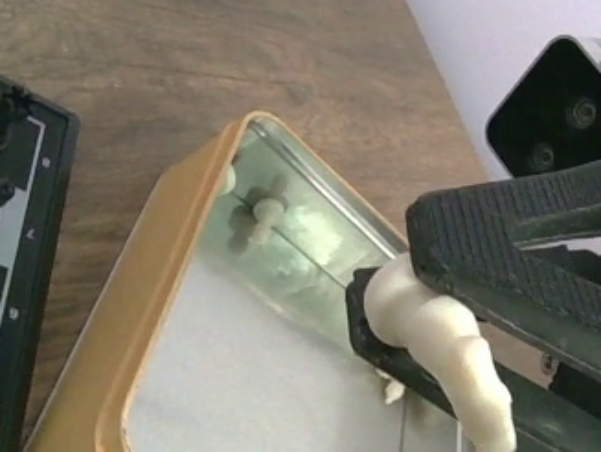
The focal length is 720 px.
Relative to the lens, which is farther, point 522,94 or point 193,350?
point 193,350

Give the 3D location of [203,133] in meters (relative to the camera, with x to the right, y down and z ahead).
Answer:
(-0.049, -0.048, 0.386)

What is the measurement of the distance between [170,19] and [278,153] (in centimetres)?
11.5

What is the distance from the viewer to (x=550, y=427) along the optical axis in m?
0.124

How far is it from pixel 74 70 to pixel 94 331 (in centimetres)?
13.2

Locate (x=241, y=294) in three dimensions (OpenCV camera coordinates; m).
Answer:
(-0.027, 0.033, 0.352)

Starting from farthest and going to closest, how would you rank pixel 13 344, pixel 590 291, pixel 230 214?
pixel 230 214 → pixel 13 344 → pixel 590 291

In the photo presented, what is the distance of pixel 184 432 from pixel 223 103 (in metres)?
0.189

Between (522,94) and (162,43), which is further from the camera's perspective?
(162,43)

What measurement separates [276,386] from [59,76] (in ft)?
0.555

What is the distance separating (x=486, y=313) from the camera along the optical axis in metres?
0.106

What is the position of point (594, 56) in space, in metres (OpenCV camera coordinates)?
(0.078, -0.046, 0.184)

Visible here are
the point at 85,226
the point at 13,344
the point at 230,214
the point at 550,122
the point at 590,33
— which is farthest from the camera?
the point at 590,33

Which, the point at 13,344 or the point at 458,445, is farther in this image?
the point at 458,445

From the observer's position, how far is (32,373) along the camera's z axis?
0.261 m

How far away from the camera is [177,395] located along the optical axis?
0.985ft

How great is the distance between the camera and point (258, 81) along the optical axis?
444 mm

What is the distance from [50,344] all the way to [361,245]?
17.4cm

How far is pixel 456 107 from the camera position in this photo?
2.189ft

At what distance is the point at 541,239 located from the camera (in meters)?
0.117

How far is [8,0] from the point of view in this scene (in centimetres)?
33.1

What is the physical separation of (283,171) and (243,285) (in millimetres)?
59

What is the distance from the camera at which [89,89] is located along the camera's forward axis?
1.124ft
